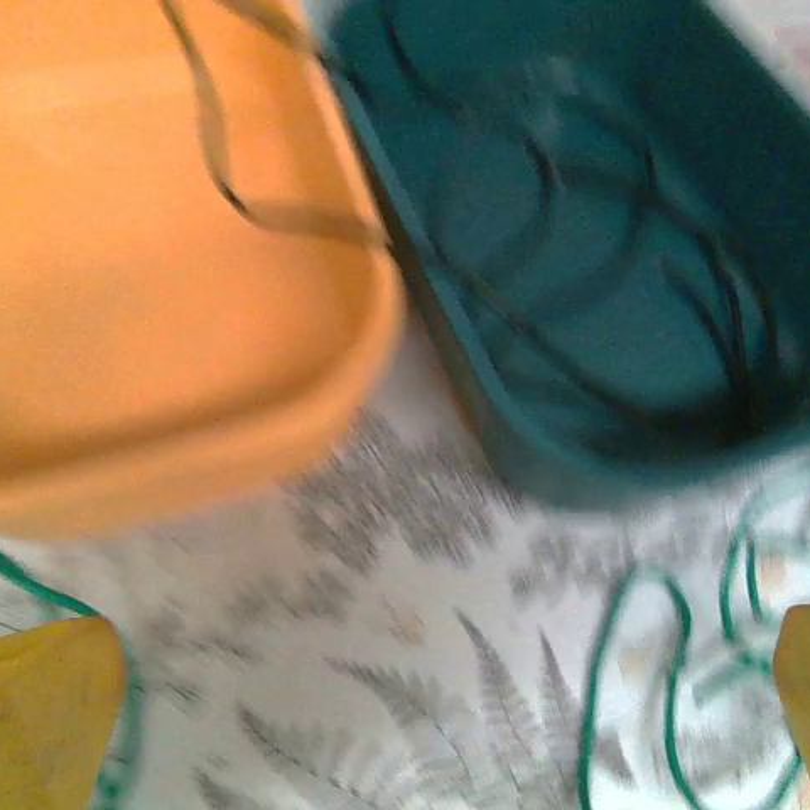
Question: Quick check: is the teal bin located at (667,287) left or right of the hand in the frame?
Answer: right

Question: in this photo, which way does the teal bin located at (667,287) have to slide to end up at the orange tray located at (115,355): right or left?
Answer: left

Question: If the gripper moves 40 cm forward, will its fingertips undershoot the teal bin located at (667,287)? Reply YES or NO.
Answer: NO

